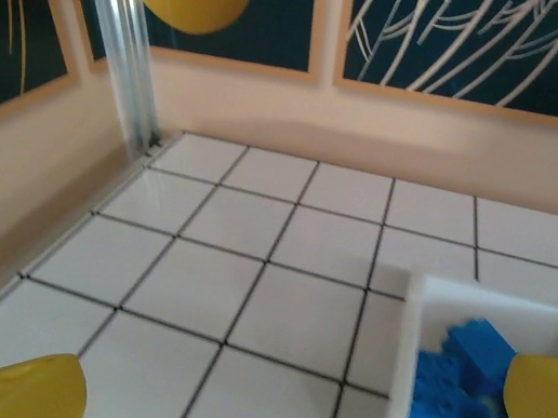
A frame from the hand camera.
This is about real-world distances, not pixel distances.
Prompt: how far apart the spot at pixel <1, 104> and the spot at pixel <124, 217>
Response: 15.9 cm

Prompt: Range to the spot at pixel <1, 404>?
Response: 7.0 cm

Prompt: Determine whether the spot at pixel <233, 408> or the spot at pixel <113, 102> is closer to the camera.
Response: The spot at pixel <233, 408>

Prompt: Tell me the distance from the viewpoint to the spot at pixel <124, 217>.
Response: 46.3 cm

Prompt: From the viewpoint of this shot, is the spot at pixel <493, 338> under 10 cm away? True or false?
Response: False

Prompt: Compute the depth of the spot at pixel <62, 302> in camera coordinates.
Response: 36.9 cm

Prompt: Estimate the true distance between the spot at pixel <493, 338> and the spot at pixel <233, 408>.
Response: 19.0 cm

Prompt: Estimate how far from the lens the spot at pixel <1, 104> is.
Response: 42.2 cm

